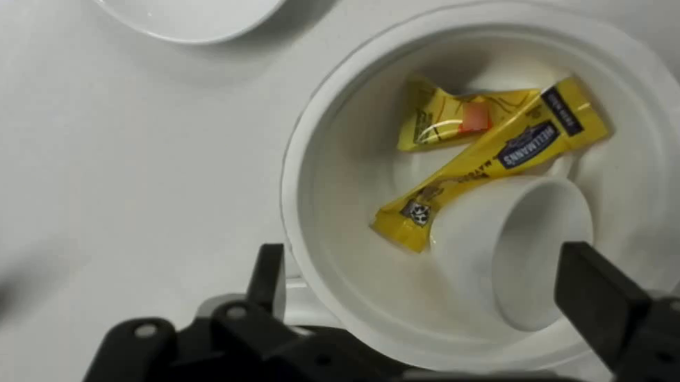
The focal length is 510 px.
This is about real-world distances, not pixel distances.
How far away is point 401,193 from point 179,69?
4.87 inches

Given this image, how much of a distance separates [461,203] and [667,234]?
7.5cm

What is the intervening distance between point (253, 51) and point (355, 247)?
0.340 feet

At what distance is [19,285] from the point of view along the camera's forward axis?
32.5cm

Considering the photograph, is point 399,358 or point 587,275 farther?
point 399,358

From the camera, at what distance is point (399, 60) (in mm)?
185

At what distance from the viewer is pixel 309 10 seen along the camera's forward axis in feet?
0.740

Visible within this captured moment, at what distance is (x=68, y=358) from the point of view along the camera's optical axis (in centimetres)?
34.6

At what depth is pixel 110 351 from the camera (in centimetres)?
9.9

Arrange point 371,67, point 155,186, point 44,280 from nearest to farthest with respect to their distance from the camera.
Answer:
point 371,67 < point 155,186 < point 44,280

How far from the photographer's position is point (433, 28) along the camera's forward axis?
6.62 inches

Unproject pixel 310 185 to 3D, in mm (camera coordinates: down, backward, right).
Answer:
(-2, -211, -12)

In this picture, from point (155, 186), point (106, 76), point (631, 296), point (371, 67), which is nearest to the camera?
point (631, 296)

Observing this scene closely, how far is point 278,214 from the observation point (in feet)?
0.890

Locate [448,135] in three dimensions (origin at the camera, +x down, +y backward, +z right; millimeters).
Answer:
(-24, -221, 47)

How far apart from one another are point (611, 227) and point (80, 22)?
25.9 centimetres

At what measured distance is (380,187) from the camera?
0.244m

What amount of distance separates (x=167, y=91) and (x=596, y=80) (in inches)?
7.51

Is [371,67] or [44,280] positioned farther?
[44,280]

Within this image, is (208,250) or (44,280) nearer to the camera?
(208,250)

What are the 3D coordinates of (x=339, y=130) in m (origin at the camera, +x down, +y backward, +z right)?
(-0.024, -0.205, 0.000)

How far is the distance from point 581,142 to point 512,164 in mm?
27

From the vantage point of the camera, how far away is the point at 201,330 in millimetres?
115
